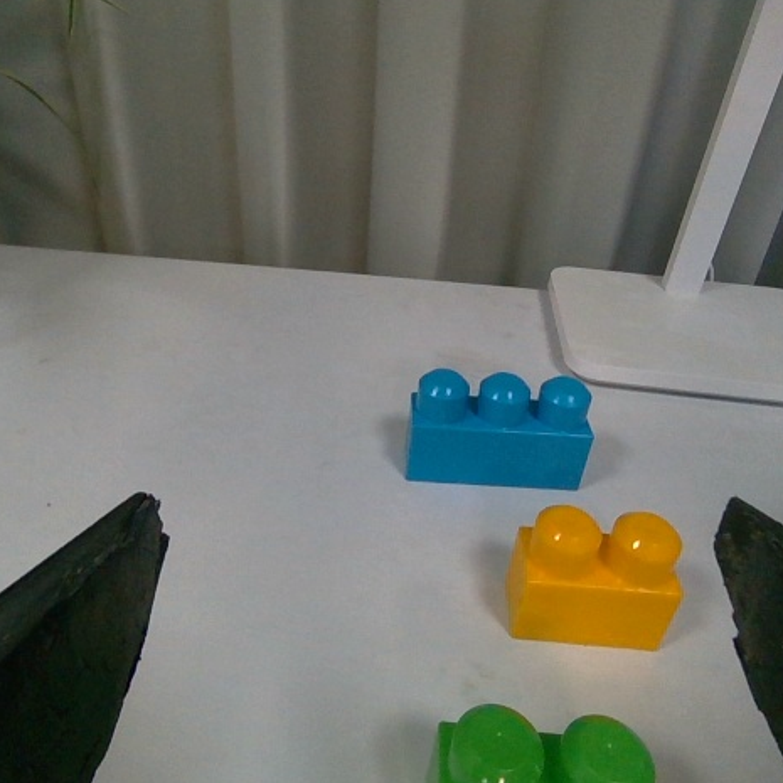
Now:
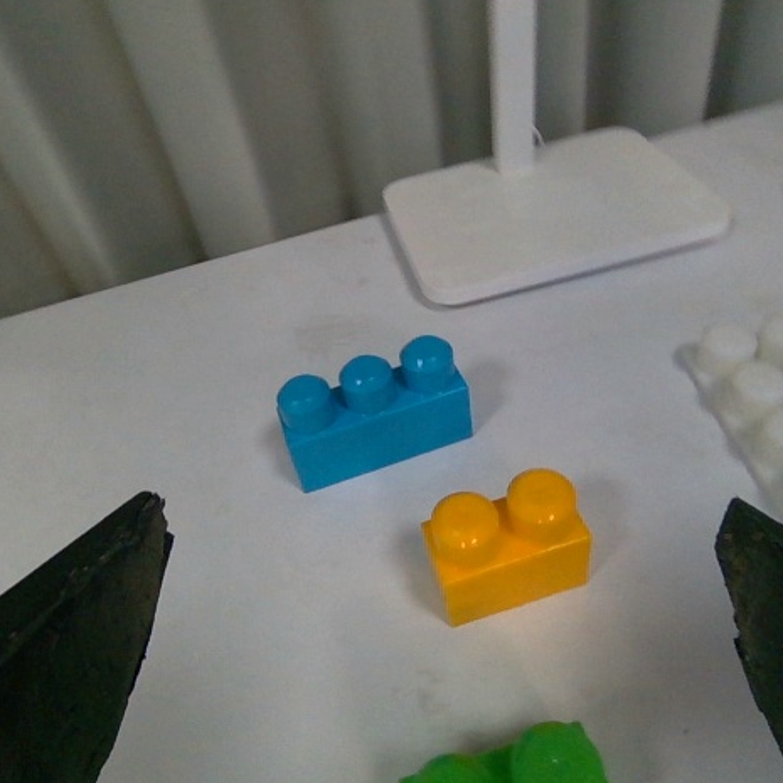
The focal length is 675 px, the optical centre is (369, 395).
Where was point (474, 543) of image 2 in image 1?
[571, 550]
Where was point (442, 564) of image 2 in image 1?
[530, 564]
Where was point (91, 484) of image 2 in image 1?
[217, 406]
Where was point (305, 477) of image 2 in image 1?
[412, 464]
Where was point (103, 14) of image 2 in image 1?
[373, 45]
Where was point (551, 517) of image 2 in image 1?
[652, 558]
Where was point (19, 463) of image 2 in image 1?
[160, 369]
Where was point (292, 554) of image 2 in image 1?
[379, 524]
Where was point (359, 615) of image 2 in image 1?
[426, 595]
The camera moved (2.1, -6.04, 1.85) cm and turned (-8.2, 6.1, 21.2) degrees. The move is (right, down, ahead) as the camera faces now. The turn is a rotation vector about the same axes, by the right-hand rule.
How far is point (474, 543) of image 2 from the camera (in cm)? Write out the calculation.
In image 1: (571, 550)
Lens distortion: small
With the camera's turn undone = (571, 550) rotated by (8.2, -6.1, -21.2) degrees = (517, 384)
Parallax in y = 384 - 543 = -159 px
Pixels from centre = 384 - 395 = -11 px
Depth = (focal length * move down - pixels from centre * move ahead) / parallax = (675 * (-6.04) - (-11) * 1.85) / (-159) = (-4077 - (-20.35)) / (-159) = -4056.65 / (-159) = 25.5 cm
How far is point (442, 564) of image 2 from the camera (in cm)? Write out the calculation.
In image 1: (530, 564)
Lens distortion: small
With the camera's turn undone = (530, 564) rotated by (8.2, -6.1, -21.2) degrees = (485, 410)
Parallax in y = 410 - 564 = -154 px
Pixels from centre = 410 - 395 = 15 px
Depth = (focal length * move down - pixels from centre * move ahead) / parallax = (675 * (-6.04) - 15 * 1.85) / (-154) = (-4077 - 27.75) / (-154) = -4104.75 / (-154) = 26.7 cm
